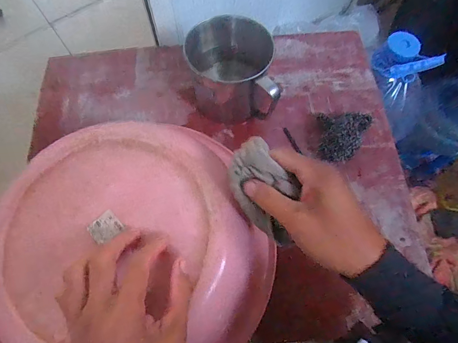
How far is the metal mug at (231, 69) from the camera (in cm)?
44.4
